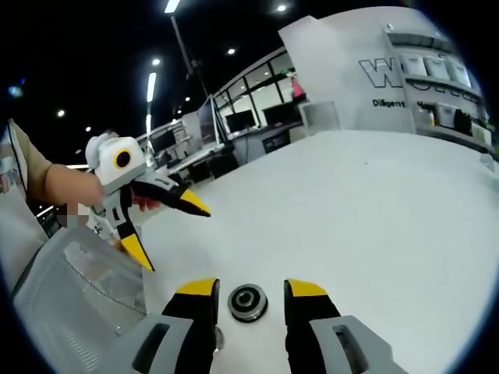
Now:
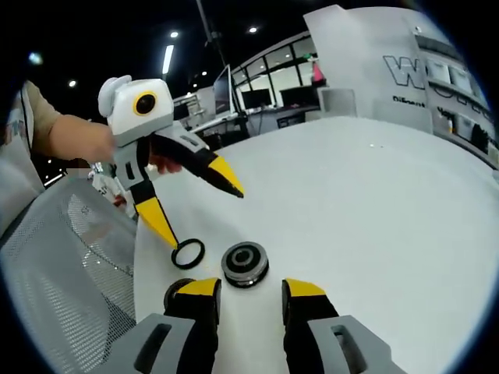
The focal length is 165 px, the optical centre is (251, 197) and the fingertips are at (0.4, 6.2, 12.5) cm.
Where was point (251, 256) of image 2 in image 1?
[252, 298]
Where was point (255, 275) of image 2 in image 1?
[257, 312]
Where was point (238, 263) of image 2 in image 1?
[242, 304]
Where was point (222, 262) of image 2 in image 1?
[228, 303]
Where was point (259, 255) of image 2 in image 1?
[258, 296]
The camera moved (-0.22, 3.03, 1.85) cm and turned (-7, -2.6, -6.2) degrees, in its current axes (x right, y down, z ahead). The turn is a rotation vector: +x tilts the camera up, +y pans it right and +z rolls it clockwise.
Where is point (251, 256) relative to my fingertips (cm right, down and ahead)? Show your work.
In image 1: (252, 298)
Lens distortion: too large to triangulate
Depth ≈ 13.8 cm
Right of the camera ≈ 0.0 cm
Down from the camera ≈ 5.2 cm
Offset = (right, down, depth) - fingertips = (0.0, 5.2, 13.8) - (0.4, 6.2, 12.5) = (-0.4, -1.0, 1.3) cm
Would closing now pinch that exact spot? maybe
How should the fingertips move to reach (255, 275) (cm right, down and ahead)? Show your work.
In image 1: (257, 312)
Lens distortion: too large to triangulate
Depth ≈ 12.7 cm
Right of the camera ≈ 0.3 cm
Down from the camera ≈ 6.5 cm
Offset = (right, down, depth) - fingertips = (0.3, 6.5, 12.7) - (0.4, 6.2, 12.5) = (-0.1, 0.3, 0.2) cm
Would closing now pinch that exact spot? yes
